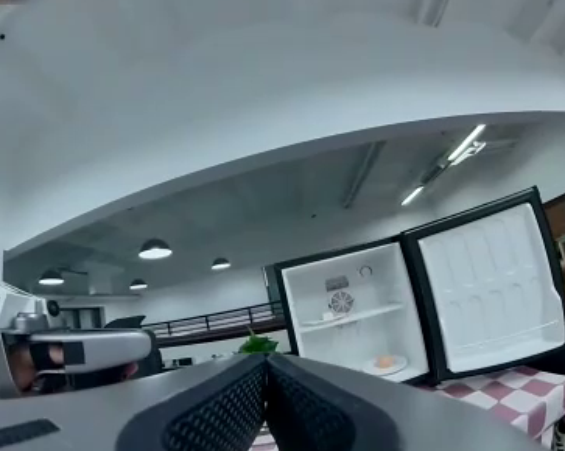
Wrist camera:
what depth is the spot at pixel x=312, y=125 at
Roughly 1.72 meters.
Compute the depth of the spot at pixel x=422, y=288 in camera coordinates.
Somewhere near 0.60 meters.
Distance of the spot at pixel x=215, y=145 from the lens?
About 1.74 meters.
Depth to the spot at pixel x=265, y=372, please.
Roughly 0.10 meters from the viewpoint.
